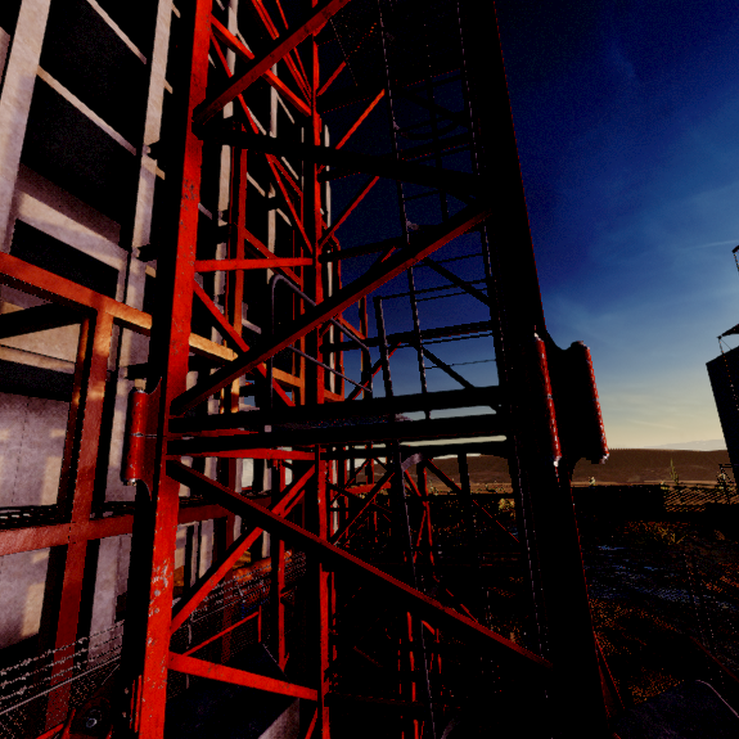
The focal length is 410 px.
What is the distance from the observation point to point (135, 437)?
249cm

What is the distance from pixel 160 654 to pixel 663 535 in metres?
28.1

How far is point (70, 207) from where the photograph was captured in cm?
1588

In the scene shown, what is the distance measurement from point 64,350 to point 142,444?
10850mm

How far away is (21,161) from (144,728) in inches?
732

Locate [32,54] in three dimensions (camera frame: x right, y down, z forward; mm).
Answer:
(-8933, -8361, 10942)

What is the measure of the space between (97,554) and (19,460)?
491 centimetres

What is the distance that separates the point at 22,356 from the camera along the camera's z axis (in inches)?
399

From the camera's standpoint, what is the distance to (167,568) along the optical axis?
2542mm

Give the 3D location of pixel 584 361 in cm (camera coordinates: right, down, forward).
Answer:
(104, -4, 199)

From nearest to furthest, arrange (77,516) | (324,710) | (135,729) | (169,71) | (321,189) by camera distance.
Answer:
(135,729), (324,710), (77,516), (169,71), (321,189)

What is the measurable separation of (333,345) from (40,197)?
53.0 feet

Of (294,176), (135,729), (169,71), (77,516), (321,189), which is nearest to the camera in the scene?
(135,729)

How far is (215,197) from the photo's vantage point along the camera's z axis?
18222 millimetres

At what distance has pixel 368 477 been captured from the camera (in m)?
21.7

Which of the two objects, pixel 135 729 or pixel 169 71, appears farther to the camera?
pixel 169 71

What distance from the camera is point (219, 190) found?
718 inches

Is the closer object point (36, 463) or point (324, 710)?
point (324, 710)

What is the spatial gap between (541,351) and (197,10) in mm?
4092

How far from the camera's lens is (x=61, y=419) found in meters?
14.6

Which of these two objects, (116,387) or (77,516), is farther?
(116,387)

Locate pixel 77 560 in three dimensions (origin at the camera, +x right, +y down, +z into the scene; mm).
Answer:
(-4725, 3100, 6694)

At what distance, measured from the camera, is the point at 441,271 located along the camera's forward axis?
4837 mm
